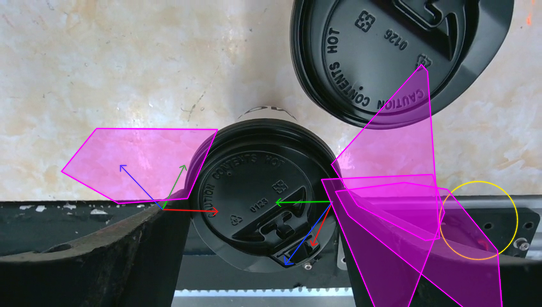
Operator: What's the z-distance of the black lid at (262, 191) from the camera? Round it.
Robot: 14 cm
